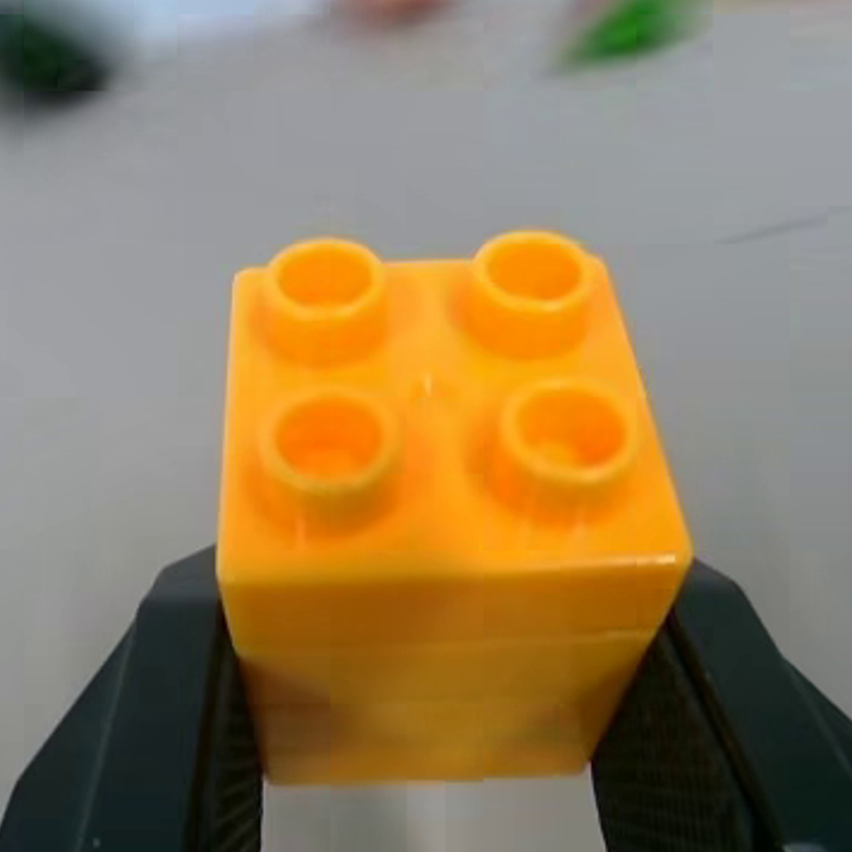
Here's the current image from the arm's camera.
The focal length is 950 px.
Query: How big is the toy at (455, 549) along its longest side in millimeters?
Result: 46mm.
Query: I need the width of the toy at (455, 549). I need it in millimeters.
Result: 33mm.
